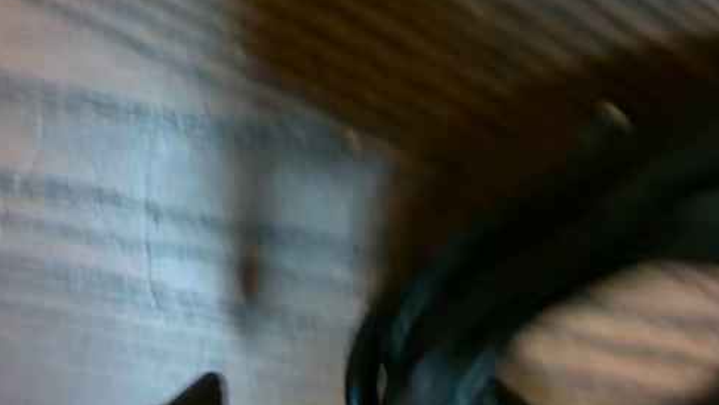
the spot at pixel (402, 236) distance from lens = 3.5 inches
the spot at pixel (693, 174) depth (from camera) = 2.9 inches
the spot at pixel (154, 14) depth = 2.7 inches
the spot at pixel (529, 344) depth = 4.2 inches
range the spot at pixel (154, 14) to the spot at pixel (534, 384) = 4.4 inches
